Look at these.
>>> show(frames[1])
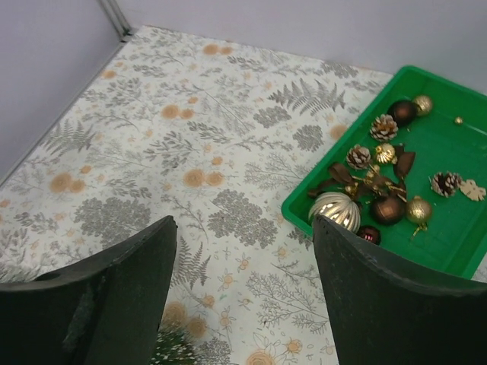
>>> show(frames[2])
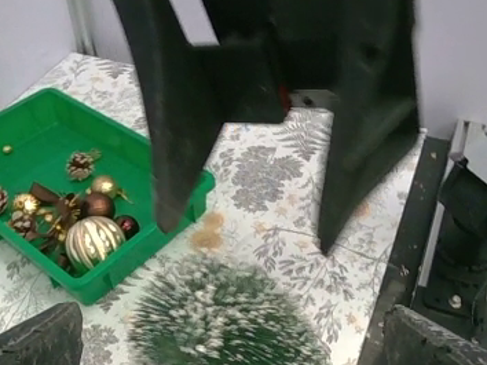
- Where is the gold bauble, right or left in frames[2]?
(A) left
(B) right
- (A) left
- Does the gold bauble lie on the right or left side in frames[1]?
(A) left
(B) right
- (B) right
